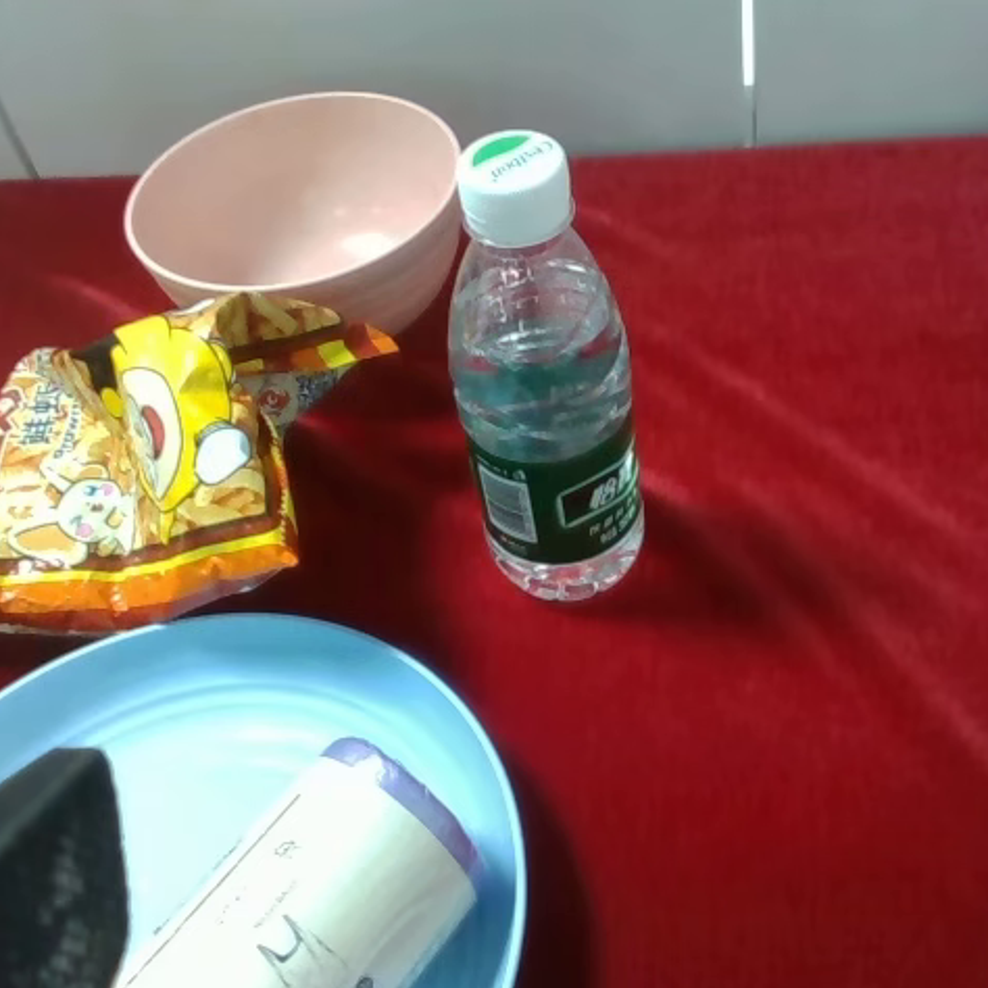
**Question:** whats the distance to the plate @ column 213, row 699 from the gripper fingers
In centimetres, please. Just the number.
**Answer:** 33.7

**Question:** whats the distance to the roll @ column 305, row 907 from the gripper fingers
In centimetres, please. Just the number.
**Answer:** 22.6

